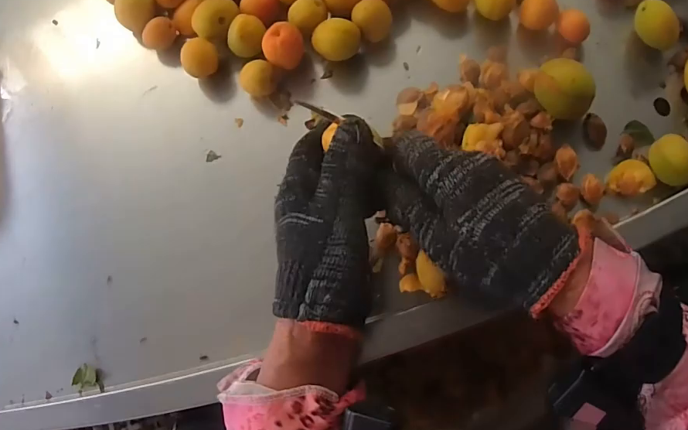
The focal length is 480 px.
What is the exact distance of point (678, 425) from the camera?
0.228m

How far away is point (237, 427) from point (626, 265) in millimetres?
253

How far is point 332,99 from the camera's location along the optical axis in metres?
0.451

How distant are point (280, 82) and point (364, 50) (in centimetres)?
9.3

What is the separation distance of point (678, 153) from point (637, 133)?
4.8 centimetres

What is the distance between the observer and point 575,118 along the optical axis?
0.373m

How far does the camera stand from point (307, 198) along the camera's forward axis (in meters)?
0.285

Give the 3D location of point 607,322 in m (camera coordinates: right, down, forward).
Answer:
(0.148, 0.061, 0.233)

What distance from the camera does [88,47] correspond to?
5.367 m

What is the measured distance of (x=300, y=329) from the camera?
264 millimetres

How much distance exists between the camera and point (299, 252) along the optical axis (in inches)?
10.46

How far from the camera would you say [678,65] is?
1.230ft

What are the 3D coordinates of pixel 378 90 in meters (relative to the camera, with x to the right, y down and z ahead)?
(0.034, -0.120, 0.450)

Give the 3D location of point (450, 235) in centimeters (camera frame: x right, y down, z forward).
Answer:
(5.8, 1.1, 25.6)

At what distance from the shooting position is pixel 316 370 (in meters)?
0.268
